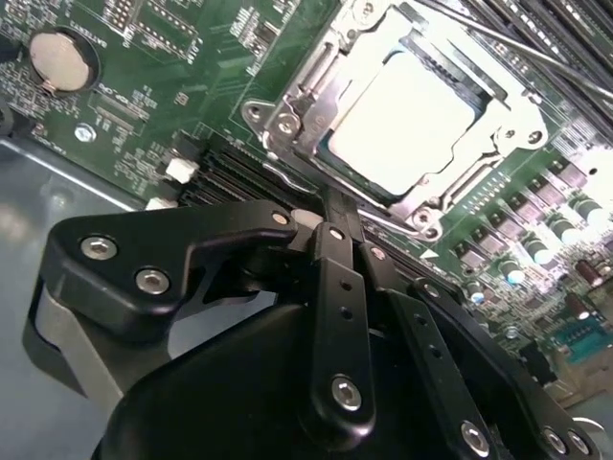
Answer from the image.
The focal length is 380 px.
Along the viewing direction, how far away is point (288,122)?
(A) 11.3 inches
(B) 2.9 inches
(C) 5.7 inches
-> C
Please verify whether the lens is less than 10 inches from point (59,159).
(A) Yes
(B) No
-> A
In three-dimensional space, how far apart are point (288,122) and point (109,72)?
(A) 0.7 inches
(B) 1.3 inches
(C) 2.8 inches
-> C
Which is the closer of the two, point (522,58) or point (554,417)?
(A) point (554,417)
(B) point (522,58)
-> A
